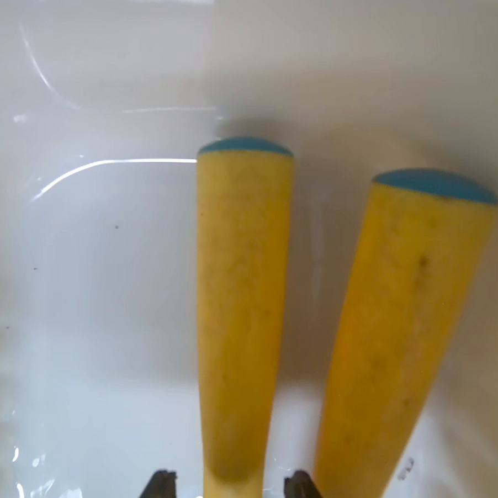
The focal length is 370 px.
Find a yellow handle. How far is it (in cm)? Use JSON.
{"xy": [243, 168], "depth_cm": 8.2}
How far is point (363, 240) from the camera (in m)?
0.09
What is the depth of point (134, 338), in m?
0.12
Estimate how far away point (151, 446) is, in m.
0.12
